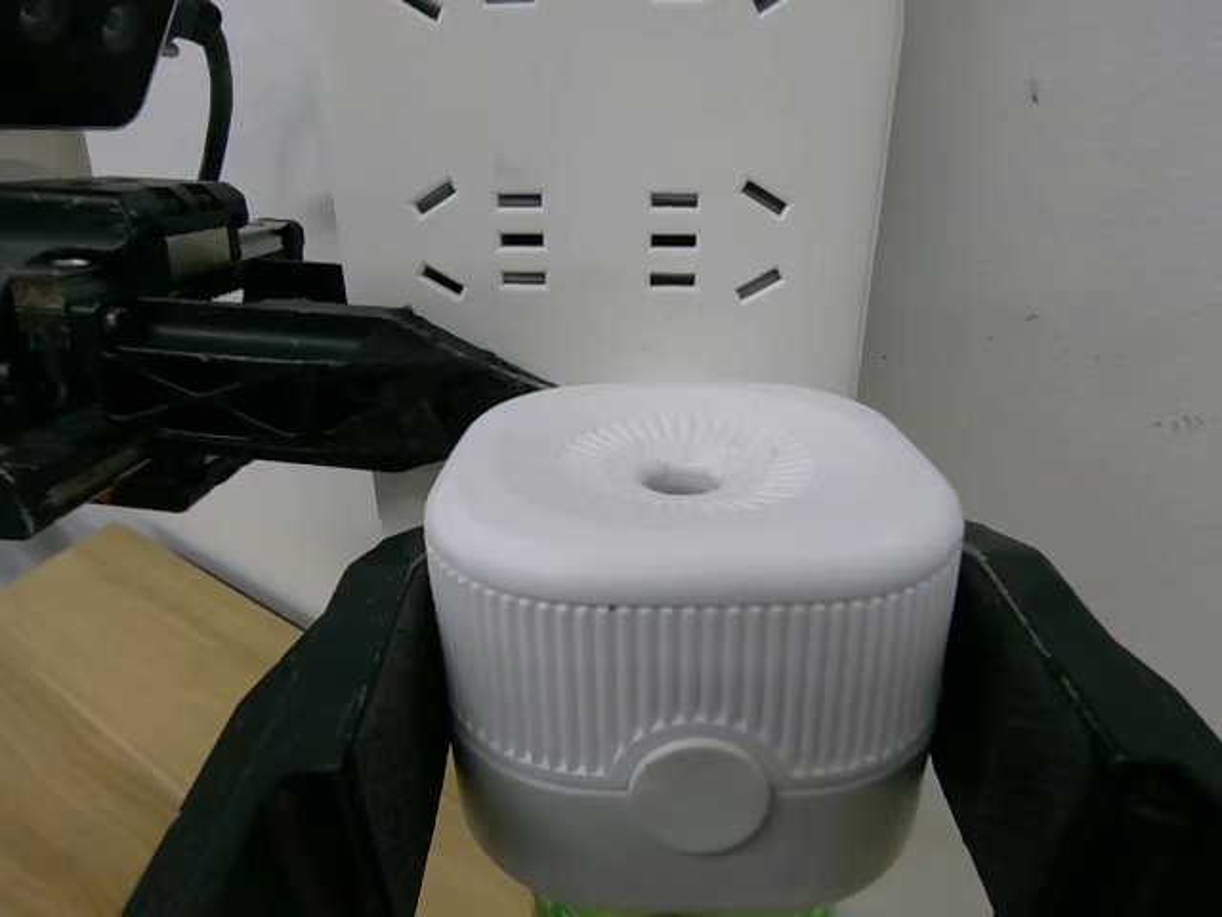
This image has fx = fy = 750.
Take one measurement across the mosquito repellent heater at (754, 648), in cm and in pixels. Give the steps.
Physical size ≈ 4.9 cm
Edges: (442, 648), (946, 648)
Size in pixels = 946 − 442 = 504 px
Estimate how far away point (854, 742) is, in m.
0.070
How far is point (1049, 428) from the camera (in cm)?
15.3
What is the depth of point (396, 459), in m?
0.119
